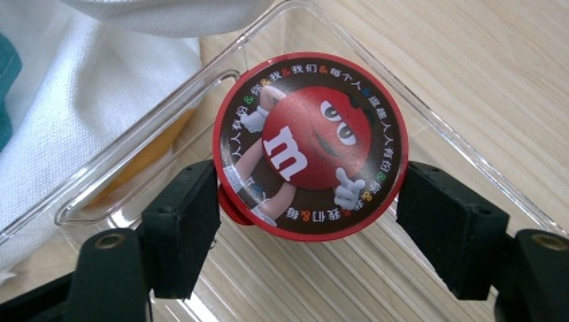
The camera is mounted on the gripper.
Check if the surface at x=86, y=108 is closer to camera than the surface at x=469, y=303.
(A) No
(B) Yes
(B)

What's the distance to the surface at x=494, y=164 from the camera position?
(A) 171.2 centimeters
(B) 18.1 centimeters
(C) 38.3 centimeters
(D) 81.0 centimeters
(B)

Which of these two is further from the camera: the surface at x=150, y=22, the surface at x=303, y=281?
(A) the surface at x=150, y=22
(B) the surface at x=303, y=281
(B)

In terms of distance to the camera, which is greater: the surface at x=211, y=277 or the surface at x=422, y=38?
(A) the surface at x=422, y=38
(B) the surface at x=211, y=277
(A)

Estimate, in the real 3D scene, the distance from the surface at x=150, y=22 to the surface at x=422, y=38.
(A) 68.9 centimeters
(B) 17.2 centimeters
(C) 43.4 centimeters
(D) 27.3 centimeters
(B)

